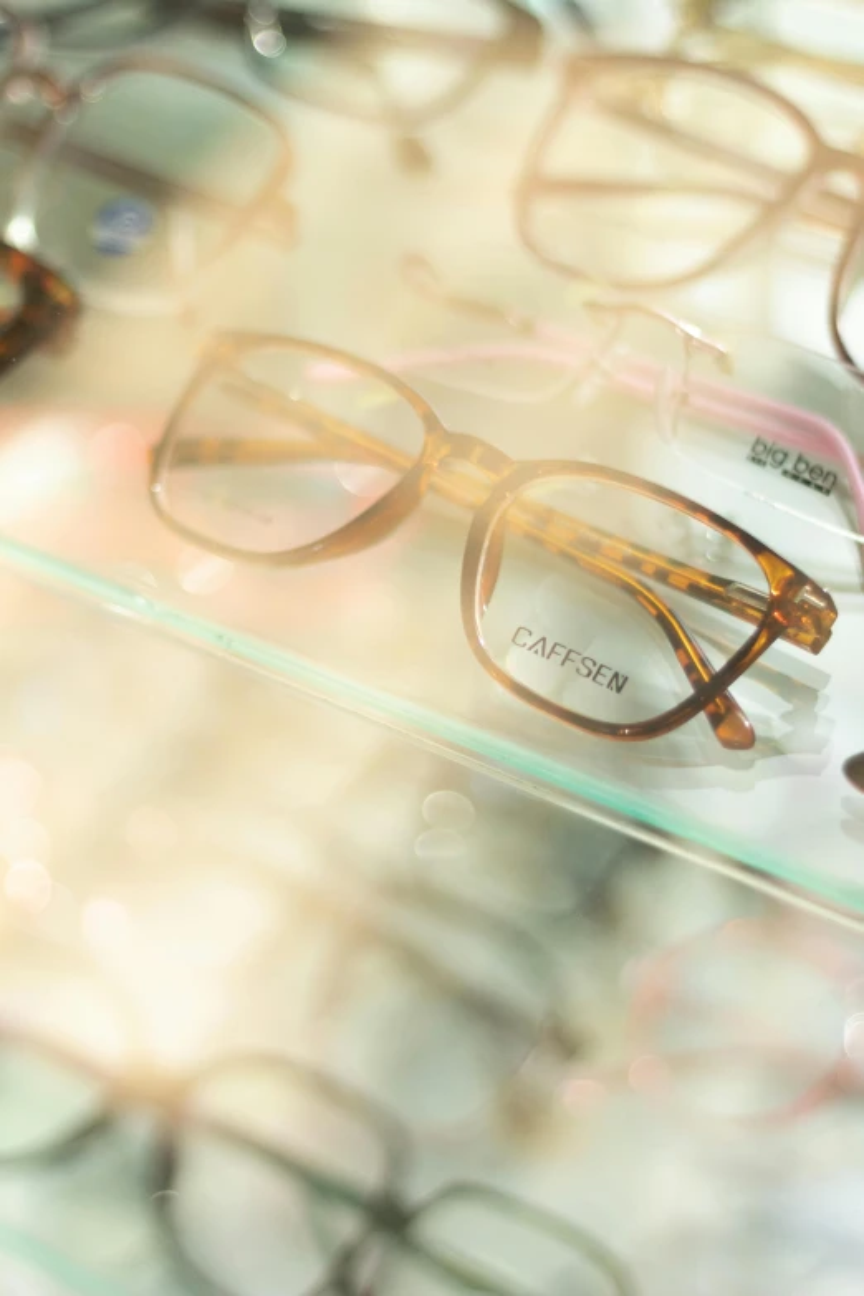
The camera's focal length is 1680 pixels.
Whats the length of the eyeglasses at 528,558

Approx. 13.3 cm

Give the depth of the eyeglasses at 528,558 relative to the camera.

Approx. 32.8 cm

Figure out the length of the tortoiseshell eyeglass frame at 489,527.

Approx. 13.3 cm

